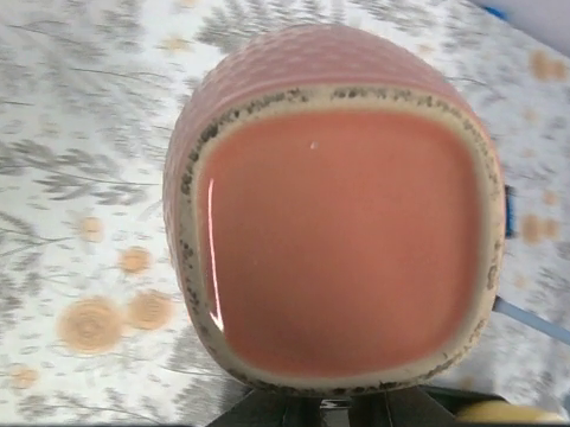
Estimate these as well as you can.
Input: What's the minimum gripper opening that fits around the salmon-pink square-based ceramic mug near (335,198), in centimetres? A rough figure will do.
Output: 5 cm
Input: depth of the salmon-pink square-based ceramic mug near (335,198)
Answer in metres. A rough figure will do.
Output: 0.08 m
